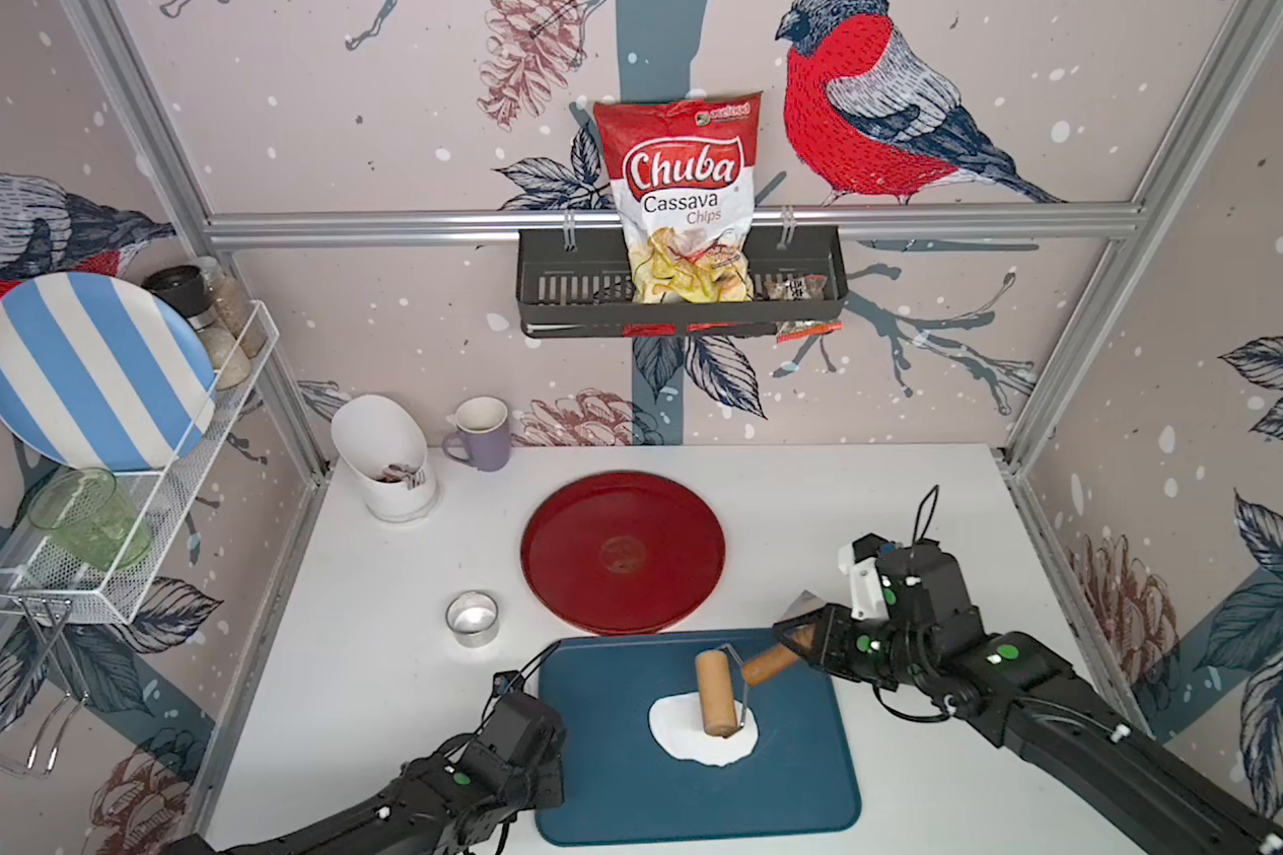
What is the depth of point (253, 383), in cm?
88.0
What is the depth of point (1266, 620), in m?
0.799
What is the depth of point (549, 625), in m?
1.029
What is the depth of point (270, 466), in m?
1.159
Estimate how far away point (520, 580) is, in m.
1.068
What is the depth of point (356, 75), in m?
0.832
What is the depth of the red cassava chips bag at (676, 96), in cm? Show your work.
Actual size ≈ 18.5 cm
Endpoints: (592, 103), (761, 90)
Size in the image = √((761 − 592)² + (103 − 90)²) = 169 px
Focal length ≈ 740 px
Depth = focal length × actual size ÷ size in the image = 740 × 18.5 ÷ 169 = 81.0 cm
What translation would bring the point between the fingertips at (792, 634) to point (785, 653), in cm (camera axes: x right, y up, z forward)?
-1.3, -1.7, -2.6
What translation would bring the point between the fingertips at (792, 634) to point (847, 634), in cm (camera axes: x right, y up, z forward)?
3.2, 1.5, -9.9
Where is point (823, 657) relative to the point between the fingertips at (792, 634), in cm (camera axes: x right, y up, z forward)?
0.4, -0.5, -11.2
